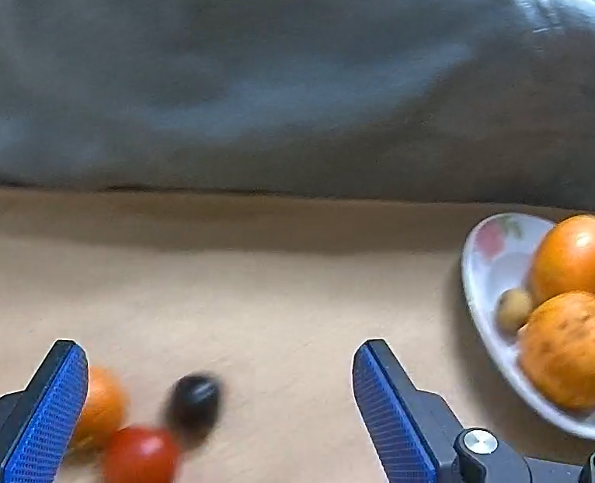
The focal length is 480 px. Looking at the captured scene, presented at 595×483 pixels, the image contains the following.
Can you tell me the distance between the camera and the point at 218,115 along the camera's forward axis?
225mm

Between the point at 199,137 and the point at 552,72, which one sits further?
the point at 552,72

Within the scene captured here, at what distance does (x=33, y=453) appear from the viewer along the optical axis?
0.246 feet

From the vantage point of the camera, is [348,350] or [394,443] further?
[348,350]

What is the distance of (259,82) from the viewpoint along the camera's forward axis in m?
0.225

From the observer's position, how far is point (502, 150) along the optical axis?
0.302m

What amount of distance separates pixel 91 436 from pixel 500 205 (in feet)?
1.048

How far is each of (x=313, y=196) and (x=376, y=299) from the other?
2.82 inches

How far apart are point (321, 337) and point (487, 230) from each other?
0.482ft

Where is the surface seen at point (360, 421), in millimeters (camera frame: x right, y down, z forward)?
(33, 87, 220)

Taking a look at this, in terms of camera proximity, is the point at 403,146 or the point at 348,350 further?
the point at 403,146

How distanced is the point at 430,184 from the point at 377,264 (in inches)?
2.50

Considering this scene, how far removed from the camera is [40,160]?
0.740 ft

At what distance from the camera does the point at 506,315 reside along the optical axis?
0.278 m

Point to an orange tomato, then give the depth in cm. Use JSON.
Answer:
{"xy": [99, 404], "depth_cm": 16.4}

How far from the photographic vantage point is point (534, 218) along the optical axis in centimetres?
34.0

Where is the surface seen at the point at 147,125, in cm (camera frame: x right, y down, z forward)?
(-7.1, -5.6, 21.7)

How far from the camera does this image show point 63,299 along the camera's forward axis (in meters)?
0.215
